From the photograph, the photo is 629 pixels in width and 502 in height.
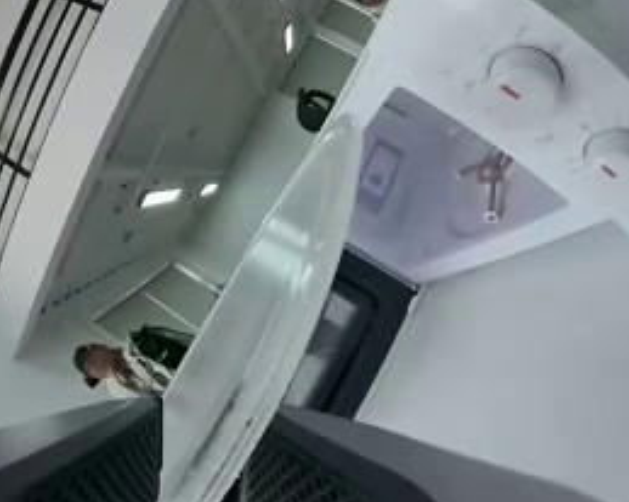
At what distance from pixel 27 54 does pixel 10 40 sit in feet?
0.81

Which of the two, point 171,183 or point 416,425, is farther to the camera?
point 171,183

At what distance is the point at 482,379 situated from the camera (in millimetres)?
357

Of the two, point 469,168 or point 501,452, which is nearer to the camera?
point 501,452

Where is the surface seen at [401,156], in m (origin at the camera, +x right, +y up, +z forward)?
(0.149, 0.156, 0.622)

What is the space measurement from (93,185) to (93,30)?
129.4 cm

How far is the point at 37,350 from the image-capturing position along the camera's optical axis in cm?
295.6

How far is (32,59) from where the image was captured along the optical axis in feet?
7.47

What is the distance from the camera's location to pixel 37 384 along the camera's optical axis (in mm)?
2696

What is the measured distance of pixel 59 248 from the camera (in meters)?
2.64

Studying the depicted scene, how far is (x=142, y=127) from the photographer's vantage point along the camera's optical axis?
10.029ft

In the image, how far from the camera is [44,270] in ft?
8.52

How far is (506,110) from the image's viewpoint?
0.20 meters

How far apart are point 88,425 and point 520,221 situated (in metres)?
0.38

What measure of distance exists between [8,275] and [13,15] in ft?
7.92

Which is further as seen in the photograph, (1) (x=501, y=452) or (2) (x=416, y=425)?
(2) (x=416, y=425)

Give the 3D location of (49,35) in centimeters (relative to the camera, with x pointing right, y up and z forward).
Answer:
(-209.9, 184.9, 224.2)
